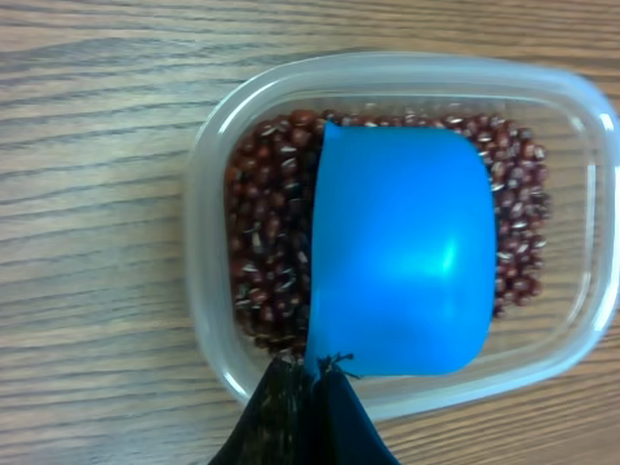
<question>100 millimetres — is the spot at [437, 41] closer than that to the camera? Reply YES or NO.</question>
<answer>NO.</answer>
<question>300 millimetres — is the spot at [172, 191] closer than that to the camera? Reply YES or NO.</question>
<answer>YES.</answer>
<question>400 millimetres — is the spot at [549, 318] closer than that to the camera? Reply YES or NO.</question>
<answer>YES.</answer>
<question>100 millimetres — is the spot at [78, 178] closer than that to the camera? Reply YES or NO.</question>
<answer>NO.</answer>
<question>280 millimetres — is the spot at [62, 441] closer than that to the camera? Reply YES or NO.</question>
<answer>YES.</answer>
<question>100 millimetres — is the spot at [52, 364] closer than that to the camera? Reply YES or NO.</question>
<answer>NO.</answer>
